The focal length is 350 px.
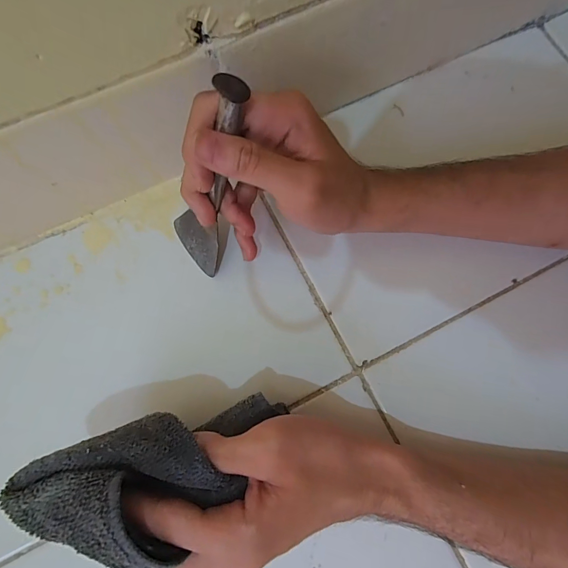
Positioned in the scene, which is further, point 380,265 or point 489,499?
point 380,265

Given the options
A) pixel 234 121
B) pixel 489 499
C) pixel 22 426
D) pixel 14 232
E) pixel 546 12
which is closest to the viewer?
pixel 234 121

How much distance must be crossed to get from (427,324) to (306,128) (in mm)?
168

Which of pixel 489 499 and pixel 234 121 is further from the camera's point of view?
pixel 489 499

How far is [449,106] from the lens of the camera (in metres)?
0.303

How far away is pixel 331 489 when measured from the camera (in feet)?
0.609

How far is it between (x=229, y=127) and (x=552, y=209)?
210mm

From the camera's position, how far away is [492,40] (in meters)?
0.312

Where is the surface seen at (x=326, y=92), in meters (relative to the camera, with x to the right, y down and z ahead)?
(0.034, -0.152, 0.278)

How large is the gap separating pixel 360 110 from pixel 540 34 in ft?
0.588

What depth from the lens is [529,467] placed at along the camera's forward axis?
0.727 feet

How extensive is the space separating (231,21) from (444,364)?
0.259 metres

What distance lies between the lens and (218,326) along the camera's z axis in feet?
0.880

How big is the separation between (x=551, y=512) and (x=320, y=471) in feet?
0.423

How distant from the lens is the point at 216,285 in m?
0.273

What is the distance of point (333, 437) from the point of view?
0.644 ft

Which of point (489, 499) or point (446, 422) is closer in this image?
point (489, 499)

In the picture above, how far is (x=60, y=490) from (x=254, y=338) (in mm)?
141

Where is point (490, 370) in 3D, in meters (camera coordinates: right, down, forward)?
(0.152, 0.064, 0.259)

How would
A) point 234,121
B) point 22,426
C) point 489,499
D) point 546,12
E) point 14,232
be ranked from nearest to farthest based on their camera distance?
point 234,121
point 489,499
point 22,426
point 14,232
point 546,12

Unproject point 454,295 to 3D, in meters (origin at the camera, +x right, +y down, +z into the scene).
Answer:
(0.131, 0.009, 0.271)

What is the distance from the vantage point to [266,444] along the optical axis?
17.9 cm

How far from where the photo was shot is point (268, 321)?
26.8 centimetres
